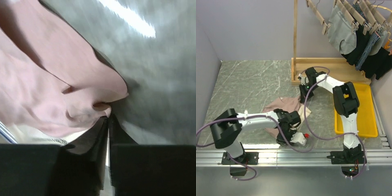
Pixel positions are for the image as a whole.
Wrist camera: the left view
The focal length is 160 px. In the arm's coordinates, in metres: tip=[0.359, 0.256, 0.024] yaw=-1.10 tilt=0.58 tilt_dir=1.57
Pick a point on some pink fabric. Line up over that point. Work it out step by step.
Pink fabric: pixel (42, 81)
Spot straight below the gripper: (114, 111)
Offset right in the picture ≈ -0.088 m
Offset up in the picture ≈ 0.011 m
Picture right, in the arm's axes = (cos(yaw), sin(yaw)) = (cos(-1.10), sin(-1.10)) = (0.454, -0.891)
Picture up, in the arm's axes = (-sin(yaw), cos(yaw)) = (0.891, 0.454)
Move = offset right × picture right + offset up × picture up = -0.088 × (0.454, -0.891) + 0.011 × (0.891, 0.454) = (-0.030, 0.083) m
Target = tip + move = (0.359, 0.256) + (-0.030, 0.083) = (0.329, 0.339) m
Length of the move = √((-0.030)² + 0.083²) = 0.088 m
Lined up before moving (within 0.02 m)? 0.088 ≥ 0.02, so no
